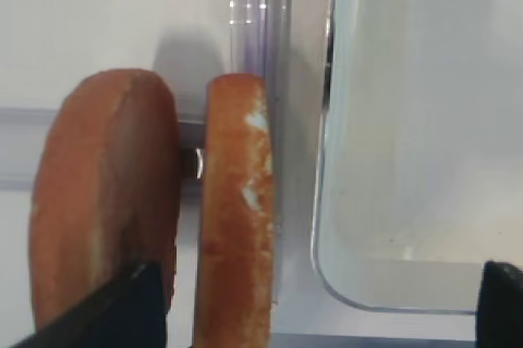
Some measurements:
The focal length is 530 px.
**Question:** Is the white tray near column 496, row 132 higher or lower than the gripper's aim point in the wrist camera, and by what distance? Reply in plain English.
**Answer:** From the hand camera's perspective, the white tray near column 496, row 132 is offset from the gripper centerline by 0.001m up.

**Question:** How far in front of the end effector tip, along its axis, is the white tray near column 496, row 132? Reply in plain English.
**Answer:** Only counting the approach direction, the white tray near column 496, row 132 is forward of the fingertip plane by 0.103m.

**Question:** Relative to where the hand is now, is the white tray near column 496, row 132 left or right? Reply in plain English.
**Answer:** Measured against the claw, the white tray near column 496, row 132 lies right.

